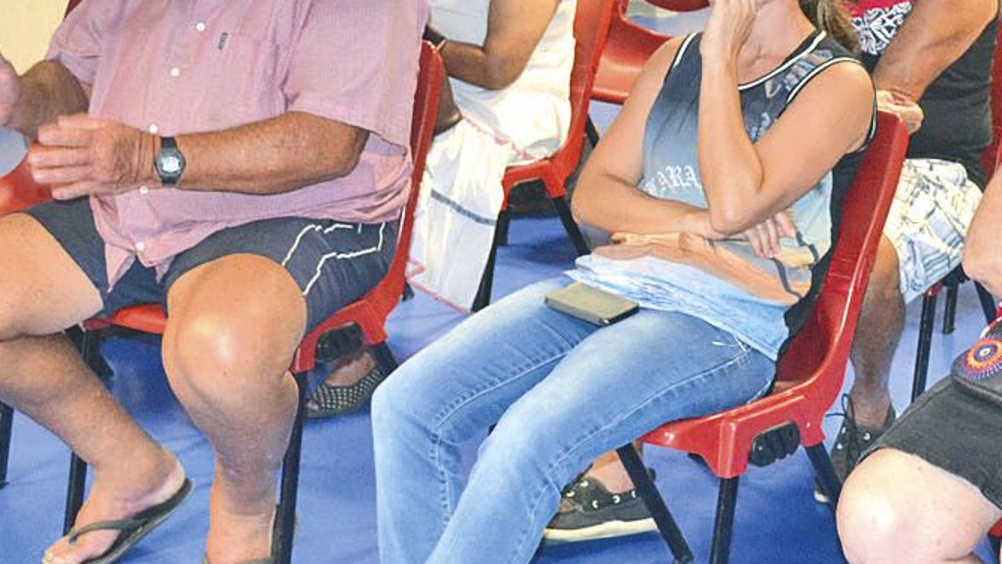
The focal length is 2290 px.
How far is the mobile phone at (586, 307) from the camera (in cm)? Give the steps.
Opposite edges: (553, 290), (628, 318)
Real span across the view ≈ 11.8 cm
Span in pixels = sqrt((628 - 553)^2 + (318 - 290)^2) = 80 px
Distance from the camera = focal length * real span / span in pixels = 2290 * 11.8 / 80 = 337.8 cm
